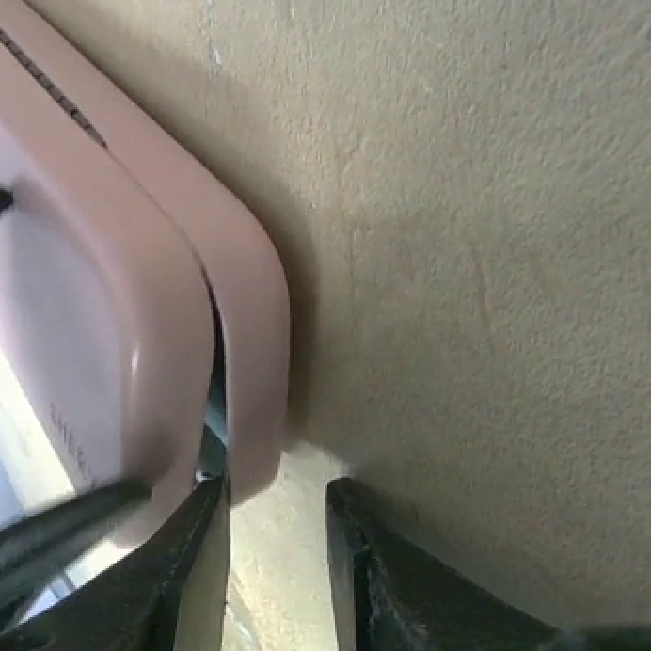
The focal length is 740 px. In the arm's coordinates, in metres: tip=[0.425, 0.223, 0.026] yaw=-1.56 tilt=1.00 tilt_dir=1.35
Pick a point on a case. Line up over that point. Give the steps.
Case: pixel (70, 258)
Going straight down, the gripper lands at: (273, 477)
Error right in the image ≈ -0.027 m
Error up in the image ≈ 0.045 m
Image right, in the arm's axes = (cos(yaw), sin(yaw)) = (cos(-1.56), sin(-1.56)) = (0.011, -1.000)
Image up, in the arm's axes = (-sin(yaw), cos(yaw)) = (1.000, 0.011)
Move = error right · image right + error up · image up = -0.027 · (0.011, -1.000) + 0.045 · (1.000, 0.011) = (0.045, 0.027) m
New position = tip + move = (0.425, 0.223) + (0.045, 0.027) = (0.470, 0.250) m
Length of the move = √(0.045² + 0.027²) = 0.052 m
Lined up already (within 0.02 m)? 0.052 ≥ 0.02, so no
